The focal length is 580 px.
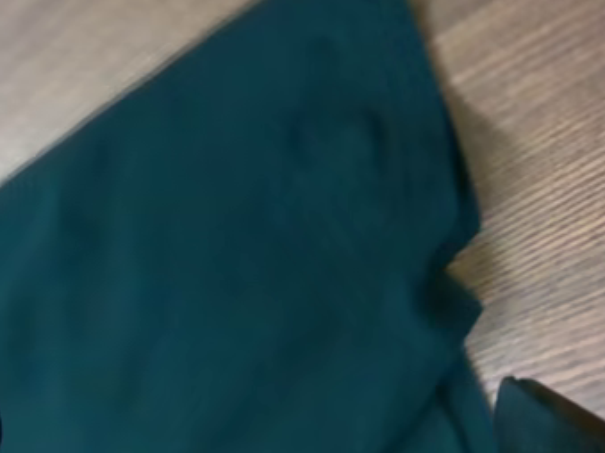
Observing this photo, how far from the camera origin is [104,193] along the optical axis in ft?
0.900

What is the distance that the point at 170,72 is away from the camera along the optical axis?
25.5 cm

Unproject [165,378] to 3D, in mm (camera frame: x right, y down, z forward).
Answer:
(-63, 70, 265)

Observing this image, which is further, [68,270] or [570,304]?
[68,270]

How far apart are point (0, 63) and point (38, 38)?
0.108 feet

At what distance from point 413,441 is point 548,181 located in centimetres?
10.4

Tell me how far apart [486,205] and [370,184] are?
0.042 m

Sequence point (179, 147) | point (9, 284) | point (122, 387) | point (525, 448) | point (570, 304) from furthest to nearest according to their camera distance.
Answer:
point (9, 284) > point (122, 387) > point (179, 147) > point (570, 304) > point (525, 448)

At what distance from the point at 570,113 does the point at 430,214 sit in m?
0.055

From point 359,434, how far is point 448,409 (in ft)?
0.118

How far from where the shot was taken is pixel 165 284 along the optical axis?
0.860 ft

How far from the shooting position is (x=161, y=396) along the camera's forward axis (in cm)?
26.7

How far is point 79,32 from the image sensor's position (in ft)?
0.910

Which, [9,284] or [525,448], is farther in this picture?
[9,284]

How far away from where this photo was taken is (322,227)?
0.747 ft

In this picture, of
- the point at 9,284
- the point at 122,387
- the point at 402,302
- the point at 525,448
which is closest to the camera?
the point at 525,448

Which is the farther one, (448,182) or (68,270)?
(68,270)

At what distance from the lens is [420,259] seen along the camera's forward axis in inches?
8.36

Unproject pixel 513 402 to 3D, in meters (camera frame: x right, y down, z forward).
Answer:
(0.032, 0.027, 0.094)

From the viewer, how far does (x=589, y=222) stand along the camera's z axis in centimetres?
19.0

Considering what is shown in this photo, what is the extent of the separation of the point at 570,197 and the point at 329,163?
3.30 inches

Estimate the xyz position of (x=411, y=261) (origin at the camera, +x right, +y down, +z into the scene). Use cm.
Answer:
(3.9, 1.2, 21.4)

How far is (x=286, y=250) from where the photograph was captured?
0.770 ft
